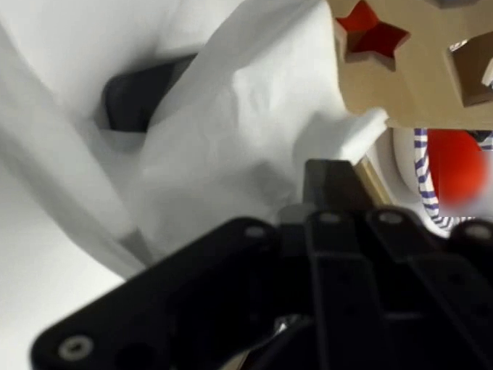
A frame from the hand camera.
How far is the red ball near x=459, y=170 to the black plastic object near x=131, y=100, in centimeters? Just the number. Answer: 26.2
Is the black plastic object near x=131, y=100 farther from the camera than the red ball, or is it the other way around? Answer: red ball
